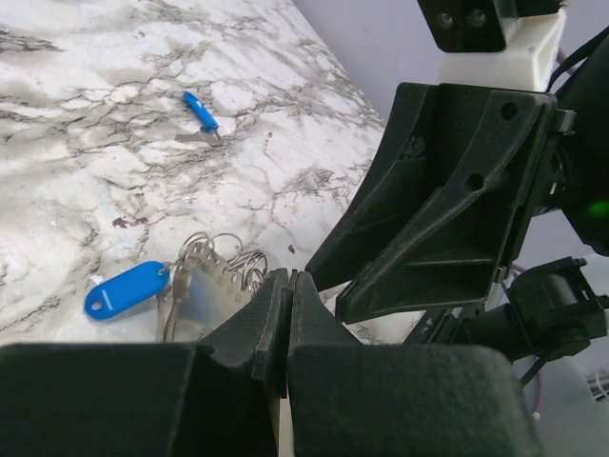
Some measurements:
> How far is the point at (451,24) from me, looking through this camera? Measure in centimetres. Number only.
18.3
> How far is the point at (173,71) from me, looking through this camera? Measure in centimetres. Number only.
38.7
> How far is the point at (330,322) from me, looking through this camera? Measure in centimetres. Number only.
9.2
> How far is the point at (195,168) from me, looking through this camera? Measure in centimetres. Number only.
33.0
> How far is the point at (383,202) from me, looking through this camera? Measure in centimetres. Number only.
19.4
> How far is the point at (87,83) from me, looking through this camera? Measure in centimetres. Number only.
30.5
